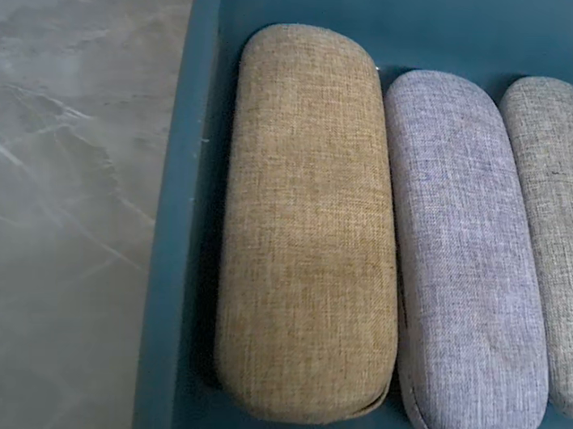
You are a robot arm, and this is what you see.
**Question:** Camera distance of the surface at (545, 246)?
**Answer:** It's about 21.5 cm away.

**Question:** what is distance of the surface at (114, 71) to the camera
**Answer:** Maybe 26.1 cm.

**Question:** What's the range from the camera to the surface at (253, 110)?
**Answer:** About 22.4 cm from the camera.

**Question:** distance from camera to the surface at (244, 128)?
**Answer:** 22.1 cm.

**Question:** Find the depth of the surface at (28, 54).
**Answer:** I'd estimate 25.7 cm.

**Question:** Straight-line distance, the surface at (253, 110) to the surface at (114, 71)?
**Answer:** Roughly 6.9 cm in a straight line.

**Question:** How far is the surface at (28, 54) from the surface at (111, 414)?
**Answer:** About 13.7 cm.

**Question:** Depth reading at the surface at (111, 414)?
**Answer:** 20.7 cm from the camera.

